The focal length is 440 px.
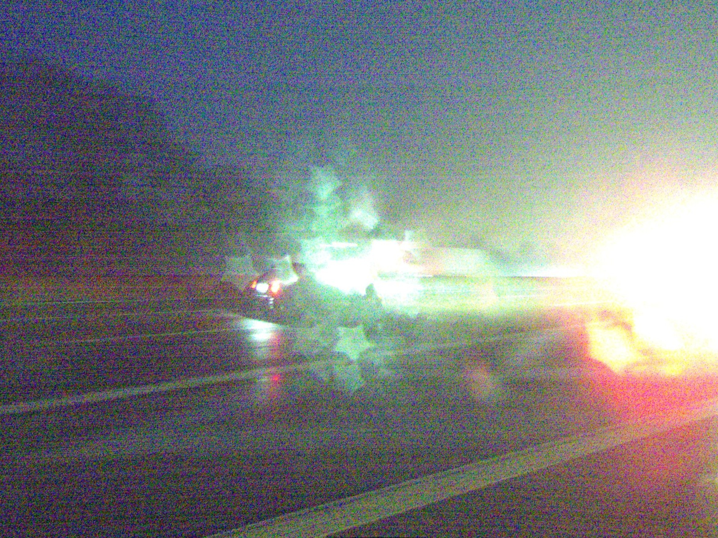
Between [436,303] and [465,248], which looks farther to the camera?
[465,248]

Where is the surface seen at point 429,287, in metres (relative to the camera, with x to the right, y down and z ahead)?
(4.03, 1.02, 24.98)

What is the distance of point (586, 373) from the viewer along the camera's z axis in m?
6.20

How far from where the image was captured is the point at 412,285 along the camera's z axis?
2454 cm

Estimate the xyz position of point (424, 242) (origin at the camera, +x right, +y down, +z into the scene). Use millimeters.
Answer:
(6479, -2456, 43121)

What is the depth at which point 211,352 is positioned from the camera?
717cm

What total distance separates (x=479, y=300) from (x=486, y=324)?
24.1 feet

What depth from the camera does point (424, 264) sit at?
43066mm

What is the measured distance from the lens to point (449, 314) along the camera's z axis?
12.6 meters

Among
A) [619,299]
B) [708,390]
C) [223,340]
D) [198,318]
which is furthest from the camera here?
[619,299]

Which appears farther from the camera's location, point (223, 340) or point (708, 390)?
point (223, 340)

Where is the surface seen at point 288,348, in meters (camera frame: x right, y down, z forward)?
(-1.20, 1.32, 7.69)

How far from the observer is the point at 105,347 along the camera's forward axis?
24.8 ft

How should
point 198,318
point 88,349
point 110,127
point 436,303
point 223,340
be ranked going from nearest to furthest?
1. point 110,127
2. point 88,349
3. point 223,340
4. point 198,318
5. point 436,303

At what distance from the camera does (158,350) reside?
24.1 feet

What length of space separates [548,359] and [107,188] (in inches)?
277

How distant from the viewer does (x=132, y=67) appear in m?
1.35

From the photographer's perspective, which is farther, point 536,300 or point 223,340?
point 536,300

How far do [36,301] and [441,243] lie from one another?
36211mm

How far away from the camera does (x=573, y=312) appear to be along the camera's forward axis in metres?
14.1

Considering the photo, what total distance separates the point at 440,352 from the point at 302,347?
240cm

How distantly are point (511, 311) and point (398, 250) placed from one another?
26936 millimetres

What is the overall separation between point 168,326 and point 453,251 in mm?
38816
